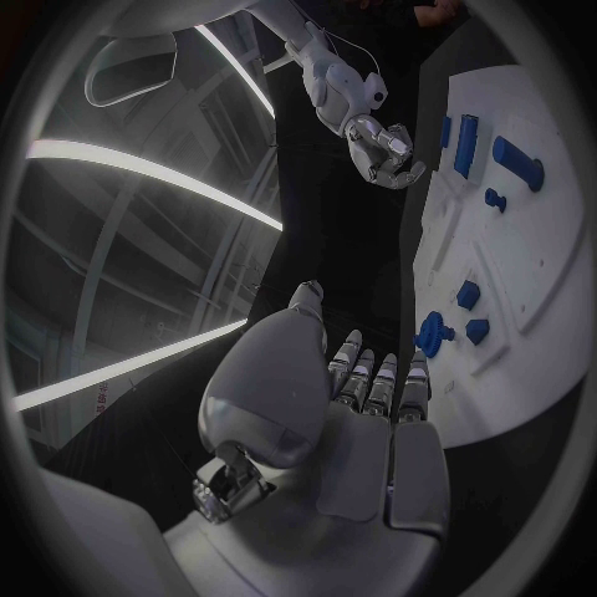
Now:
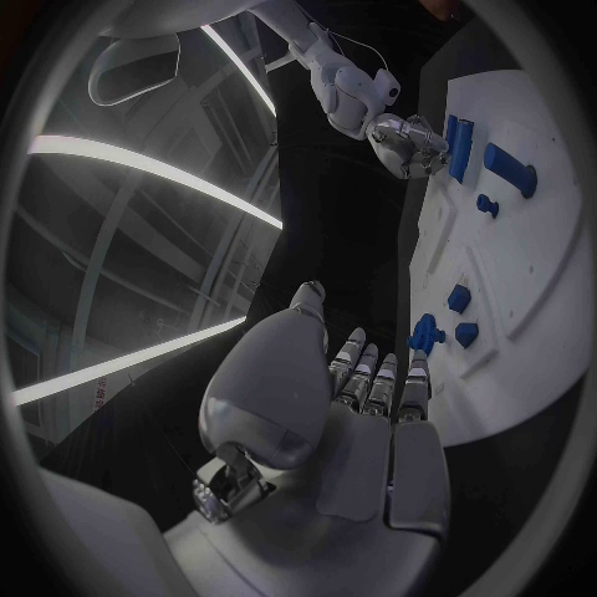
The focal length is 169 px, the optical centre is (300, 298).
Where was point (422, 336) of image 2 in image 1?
[429, 334]
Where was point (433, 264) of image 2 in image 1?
[438, 261]
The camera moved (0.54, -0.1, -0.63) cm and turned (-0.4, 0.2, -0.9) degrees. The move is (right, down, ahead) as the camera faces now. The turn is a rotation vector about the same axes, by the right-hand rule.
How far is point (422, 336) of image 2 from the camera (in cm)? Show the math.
Match in image 1: (429, 334)
Lens distortion: too large to triangulate
Depth ≈ 18.4 cm
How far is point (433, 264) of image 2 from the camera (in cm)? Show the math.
Match in image 1: (438, 261)
Lens distortion: too large to triangulate
Depth ≈ 20.2 cm
